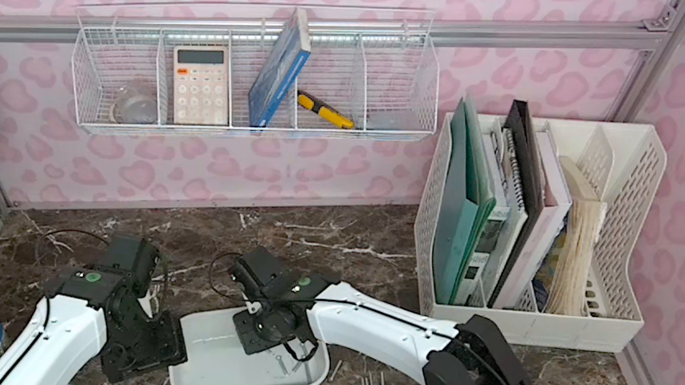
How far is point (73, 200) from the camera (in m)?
1.268
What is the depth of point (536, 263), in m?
0.961
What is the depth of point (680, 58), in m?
0.971
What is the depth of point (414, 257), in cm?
114.3
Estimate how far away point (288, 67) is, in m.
0.884
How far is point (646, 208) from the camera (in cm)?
95.5
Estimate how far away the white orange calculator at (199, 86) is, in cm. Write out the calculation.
Endpoints: (199, 46), (199, 125)
Real size ≈ 12.7 cm
Size in the image = 125 − 46 = 79 px
Focal length ≈ 600 px
Distance = focal length × real size ÷ size in the image = 600 × 12.7 ÷ 79 = 96.5 cm
